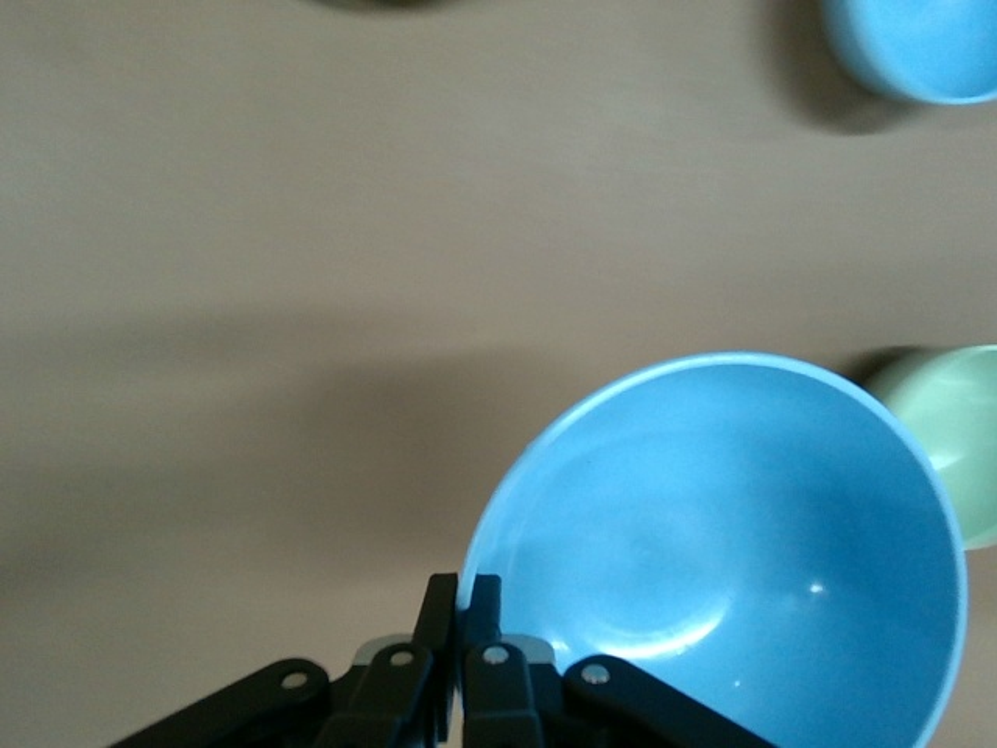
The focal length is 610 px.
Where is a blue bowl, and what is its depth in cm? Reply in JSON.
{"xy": [728, 522], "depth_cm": 17.4}
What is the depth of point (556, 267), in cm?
36.2
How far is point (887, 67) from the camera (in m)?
0.304
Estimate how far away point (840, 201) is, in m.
0.374
